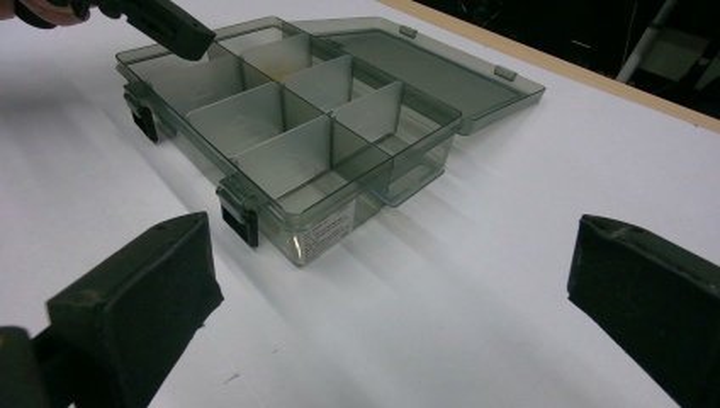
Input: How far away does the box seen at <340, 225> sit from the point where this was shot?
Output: approx. 18.7 centimeters
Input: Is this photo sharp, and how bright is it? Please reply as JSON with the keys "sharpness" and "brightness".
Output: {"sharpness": "slightly soft", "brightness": "moderate"}
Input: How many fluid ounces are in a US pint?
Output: 16 fluid ounces
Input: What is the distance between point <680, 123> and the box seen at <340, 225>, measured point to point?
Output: approx. 31.2 centimeters
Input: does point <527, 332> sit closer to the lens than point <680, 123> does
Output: yes
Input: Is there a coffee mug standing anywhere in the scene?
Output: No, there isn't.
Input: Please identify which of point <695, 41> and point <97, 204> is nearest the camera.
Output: point <97, 204>
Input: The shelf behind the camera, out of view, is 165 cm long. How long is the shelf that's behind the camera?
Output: 165 cm
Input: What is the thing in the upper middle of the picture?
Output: It is a clear, grey-tinted plastic organizer box with dividers and its lid open.
